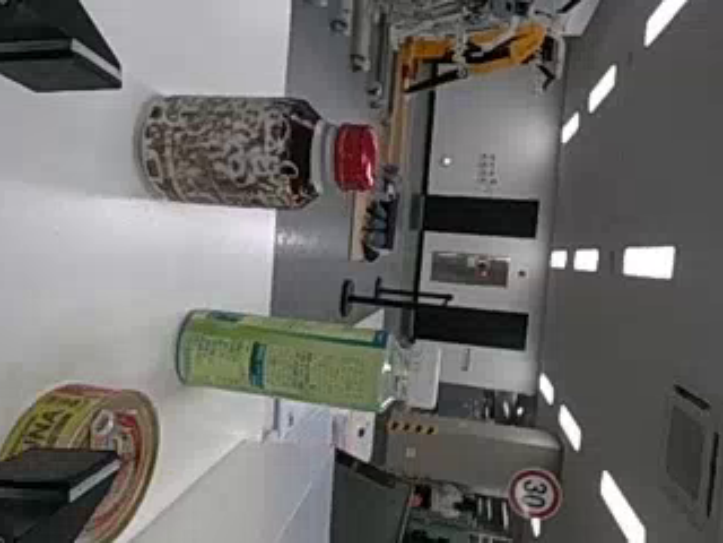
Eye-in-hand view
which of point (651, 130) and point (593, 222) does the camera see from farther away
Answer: Point (593, 222)
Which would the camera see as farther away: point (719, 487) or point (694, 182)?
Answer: Point (694, 182)
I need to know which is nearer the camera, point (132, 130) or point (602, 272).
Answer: Point (132, 130)
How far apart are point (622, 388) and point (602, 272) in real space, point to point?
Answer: Roughly 5.6 ft
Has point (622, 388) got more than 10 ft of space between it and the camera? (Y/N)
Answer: Y
